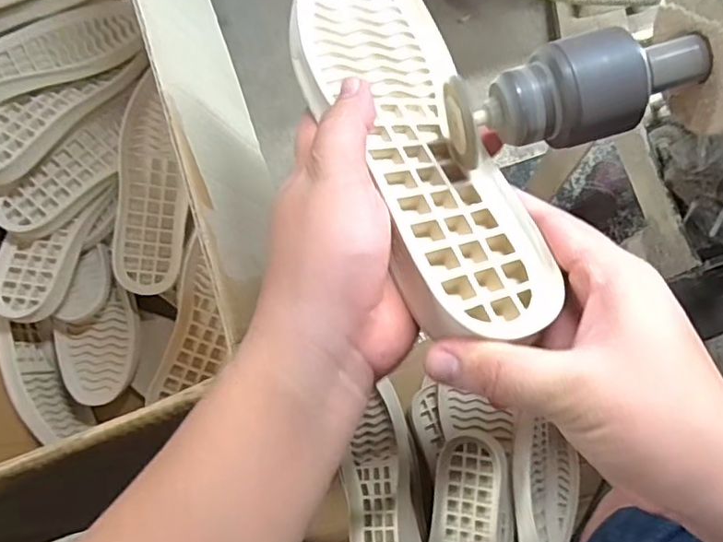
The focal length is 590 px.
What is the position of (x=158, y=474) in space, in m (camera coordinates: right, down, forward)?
(-0.080, 0.081, 0.241)

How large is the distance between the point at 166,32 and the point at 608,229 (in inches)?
24.82

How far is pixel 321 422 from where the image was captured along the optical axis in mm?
251

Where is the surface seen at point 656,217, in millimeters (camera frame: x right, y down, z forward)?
(253, -46, 487)

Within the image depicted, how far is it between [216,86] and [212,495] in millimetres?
392

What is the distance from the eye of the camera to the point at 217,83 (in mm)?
530

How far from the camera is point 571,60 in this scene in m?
0.28

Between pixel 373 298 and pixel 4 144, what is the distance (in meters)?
0.61

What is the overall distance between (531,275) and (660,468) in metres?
0.11

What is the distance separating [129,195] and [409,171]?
0.50 metres

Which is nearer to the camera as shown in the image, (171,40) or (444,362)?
(444,362)

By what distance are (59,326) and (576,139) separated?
68.0 cm

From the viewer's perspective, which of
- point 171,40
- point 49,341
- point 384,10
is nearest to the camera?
point 384,10

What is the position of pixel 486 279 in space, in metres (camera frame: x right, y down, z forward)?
(0.064, 0.005, 0.297)

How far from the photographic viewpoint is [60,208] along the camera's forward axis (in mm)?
722

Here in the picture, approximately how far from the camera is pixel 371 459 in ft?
2.32

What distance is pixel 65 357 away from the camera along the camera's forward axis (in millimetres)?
760

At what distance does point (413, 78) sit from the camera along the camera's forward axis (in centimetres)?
36.9

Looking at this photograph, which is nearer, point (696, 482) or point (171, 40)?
point (696, 482)

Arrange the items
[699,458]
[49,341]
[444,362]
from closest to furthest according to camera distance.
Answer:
1. [699,458]
2. [444,362]
3. [49,341]

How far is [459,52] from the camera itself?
35.87 inches

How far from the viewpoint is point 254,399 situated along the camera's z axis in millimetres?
243

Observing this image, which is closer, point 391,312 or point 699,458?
point 699,458
